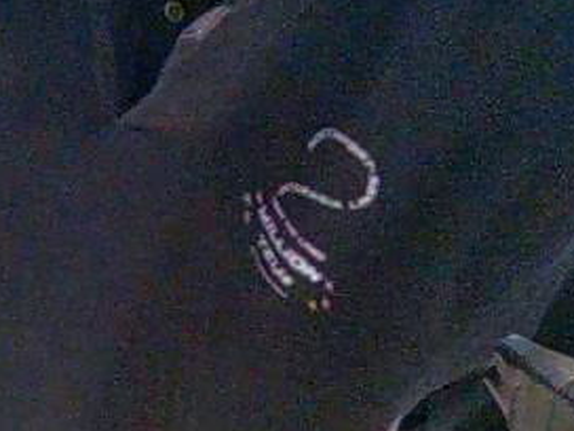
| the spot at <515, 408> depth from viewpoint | 106 millimetres |
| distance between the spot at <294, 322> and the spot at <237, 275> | 37 millimetres |
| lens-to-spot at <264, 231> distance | 396 millimetres |
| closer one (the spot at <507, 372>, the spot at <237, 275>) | The spot at <507, 372> |
